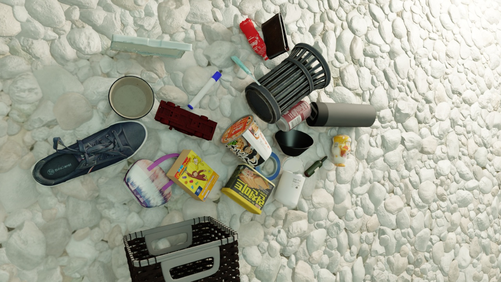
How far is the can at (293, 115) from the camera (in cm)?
116.7
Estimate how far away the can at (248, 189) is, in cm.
108.6
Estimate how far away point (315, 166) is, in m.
1.203
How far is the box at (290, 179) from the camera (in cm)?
114.5
